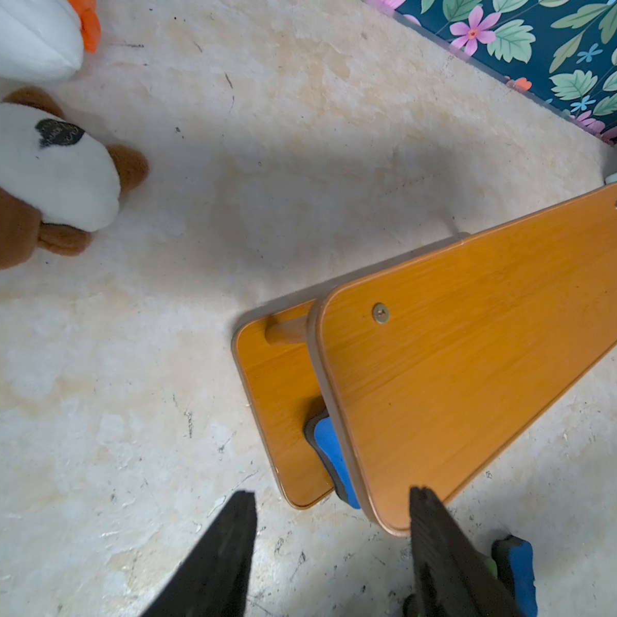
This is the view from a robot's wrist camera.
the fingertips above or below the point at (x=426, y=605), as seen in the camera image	above
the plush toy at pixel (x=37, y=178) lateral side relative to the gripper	left
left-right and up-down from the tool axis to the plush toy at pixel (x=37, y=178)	15.8 cm to the left, 6.4 cm up
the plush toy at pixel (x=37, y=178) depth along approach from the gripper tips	12.8 cm
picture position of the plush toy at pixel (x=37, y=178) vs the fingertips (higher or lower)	higher
